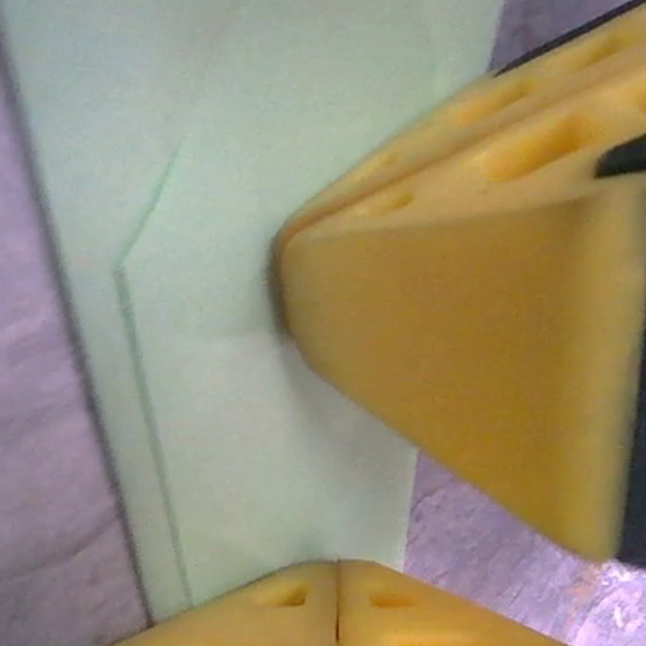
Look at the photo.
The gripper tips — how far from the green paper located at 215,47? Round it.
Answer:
Roughly 0.07 meters.
